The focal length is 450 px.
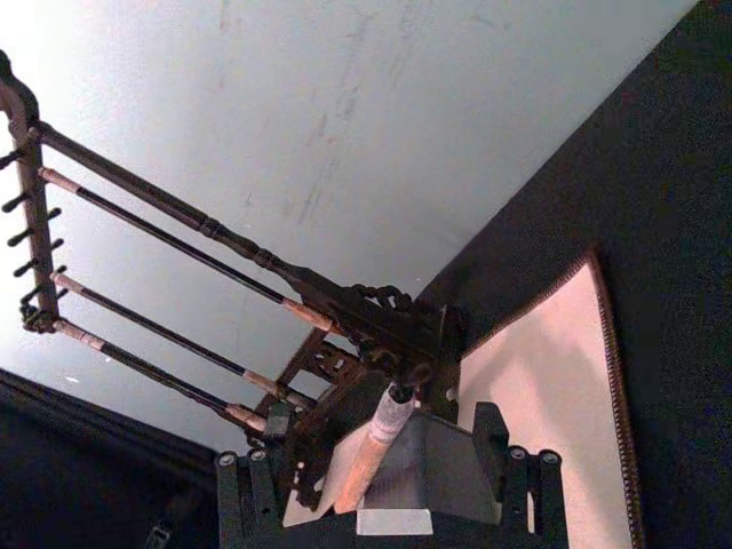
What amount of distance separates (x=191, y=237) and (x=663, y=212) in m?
0.50

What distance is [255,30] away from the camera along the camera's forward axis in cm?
36.4

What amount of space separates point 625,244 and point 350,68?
251mm

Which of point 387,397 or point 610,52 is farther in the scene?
point 610,52

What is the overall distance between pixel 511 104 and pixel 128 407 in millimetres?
1041

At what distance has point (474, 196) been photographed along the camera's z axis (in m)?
0.42

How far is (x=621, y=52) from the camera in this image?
31.0 centimetres

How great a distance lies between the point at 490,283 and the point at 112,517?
1008 millimetres

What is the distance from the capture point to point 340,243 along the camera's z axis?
507 mm

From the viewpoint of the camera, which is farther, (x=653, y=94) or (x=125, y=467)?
(x=125, y=467)

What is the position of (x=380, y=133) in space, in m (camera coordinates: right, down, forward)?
(0.015, -0.126, 0.400)

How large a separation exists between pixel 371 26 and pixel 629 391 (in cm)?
30.3

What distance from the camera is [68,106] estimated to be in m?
0.46

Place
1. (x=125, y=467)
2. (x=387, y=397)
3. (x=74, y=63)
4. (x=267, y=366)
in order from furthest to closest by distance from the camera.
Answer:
(x=125, y=467) > (x=267, y=366) > (x=74, y=63) > (x=387, y=397)

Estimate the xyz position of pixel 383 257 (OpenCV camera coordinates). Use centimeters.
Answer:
(2.3, -1.9, 50.6)

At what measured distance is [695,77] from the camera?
241mm

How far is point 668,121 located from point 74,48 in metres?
0.48

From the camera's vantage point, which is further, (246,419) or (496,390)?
(246,419)

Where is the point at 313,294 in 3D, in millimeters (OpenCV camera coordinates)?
(-34, 13, 311)

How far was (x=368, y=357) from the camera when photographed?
302mm

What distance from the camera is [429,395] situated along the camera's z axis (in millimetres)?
303

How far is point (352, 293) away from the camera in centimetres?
32.4

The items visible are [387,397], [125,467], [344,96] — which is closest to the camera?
[387,397]
